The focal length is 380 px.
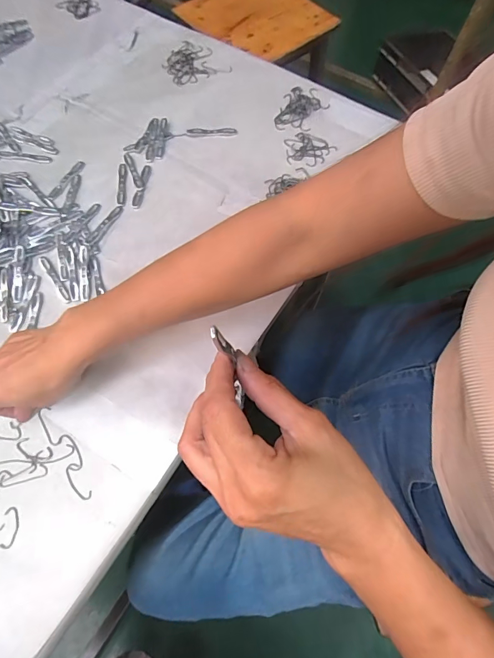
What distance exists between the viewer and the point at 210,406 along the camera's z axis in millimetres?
189

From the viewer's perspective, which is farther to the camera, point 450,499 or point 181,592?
point 181,592

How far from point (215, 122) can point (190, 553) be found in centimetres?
55.6

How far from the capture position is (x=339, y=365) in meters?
0.50

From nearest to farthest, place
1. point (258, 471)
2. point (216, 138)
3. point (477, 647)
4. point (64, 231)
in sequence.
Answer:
1. point (258, 471)
2. point (477, 647)
3. point (64, 231)
4. point (216, 138)

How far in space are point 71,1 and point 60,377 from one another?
2.236 feet

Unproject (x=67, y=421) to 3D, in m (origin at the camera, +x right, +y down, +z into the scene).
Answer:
(-0.175, 0.091, 0.374)

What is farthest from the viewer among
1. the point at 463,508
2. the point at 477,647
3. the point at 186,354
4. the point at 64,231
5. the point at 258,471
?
the point at 64,231

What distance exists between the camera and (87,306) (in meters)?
0.32

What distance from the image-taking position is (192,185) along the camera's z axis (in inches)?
19.41

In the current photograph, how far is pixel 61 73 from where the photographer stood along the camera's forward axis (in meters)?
0.56

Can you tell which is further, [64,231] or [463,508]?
[64,231]

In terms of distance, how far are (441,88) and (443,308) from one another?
0.83 m

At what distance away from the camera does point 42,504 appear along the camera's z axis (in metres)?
0.35

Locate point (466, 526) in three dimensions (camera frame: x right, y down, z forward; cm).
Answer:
(18.7, 16.8, 32.5)

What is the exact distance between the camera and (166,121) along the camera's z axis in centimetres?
53.2

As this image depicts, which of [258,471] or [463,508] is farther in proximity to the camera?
[463,508]

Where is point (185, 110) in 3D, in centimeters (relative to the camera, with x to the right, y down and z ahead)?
(-8.6, -30.6, 53.3)

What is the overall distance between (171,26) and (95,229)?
41.9 centimetres

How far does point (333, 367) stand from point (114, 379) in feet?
0.91

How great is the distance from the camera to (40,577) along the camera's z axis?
0.32 metres

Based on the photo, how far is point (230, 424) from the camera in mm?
183

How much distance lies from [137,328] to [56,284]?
177 millimetres
